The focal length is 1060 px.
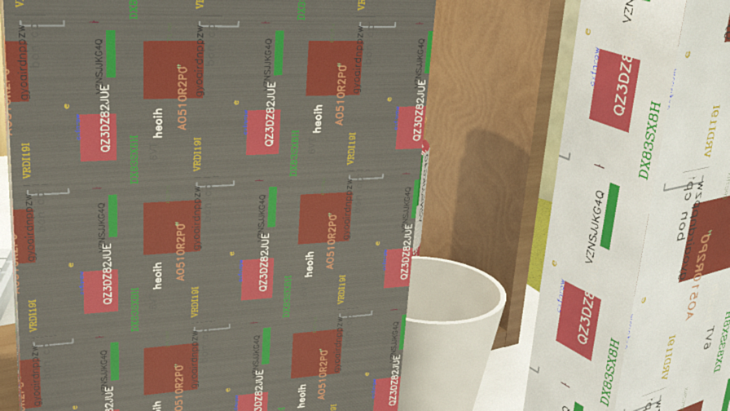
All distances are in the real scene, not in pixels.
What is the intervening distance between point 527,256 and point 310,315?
0.271 meters

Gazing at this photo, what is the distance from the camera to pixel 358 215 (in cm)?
48.8

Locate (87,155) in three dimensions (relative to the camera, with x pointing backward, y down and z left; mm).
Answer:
(-435, -21, 114)

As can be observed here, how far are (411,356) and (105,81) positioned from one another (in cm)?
24.2

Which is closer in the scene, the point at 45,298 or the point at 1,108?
the point at 45,298

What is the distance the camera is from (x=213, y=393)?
49.5cm

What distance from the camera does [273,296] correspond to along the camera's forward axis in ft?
1.600

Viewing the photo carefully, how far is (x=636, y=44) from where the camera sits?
423 millimetres

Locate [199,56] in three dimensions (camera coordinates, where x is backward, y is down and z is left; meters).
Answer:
(-0.437, -0.061, 0.068)

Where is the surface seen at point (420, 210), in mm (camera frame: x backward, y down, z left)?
(-696, 3, -37)

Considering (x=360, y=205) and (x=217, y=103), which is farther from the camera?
(x=360, y=205)

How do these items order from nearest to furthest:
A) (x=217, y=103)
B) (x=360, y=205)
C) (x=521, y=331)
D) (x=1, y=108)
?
(x=217, y=103), (x=360, y=205), (x=521, y=331), (x=1, y=108)

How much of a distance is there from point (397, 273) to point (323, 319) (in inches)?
1.63

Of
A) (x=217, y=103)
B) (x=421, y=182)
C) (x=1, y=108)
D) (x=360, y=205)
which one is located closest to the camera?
(x=217, y=103)

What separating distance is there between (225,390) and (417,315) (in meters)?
0.192

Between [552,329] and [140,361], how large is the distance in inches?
7.40

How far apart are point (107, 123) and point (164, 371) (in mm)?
120

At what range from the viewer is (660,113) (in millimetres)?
419

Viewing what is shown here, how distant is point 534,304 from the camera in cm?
81.9

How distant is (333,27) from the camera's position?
45.2 cm

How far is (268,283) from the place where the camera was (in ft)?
1.590

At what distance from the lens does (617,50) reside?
1.415 feet
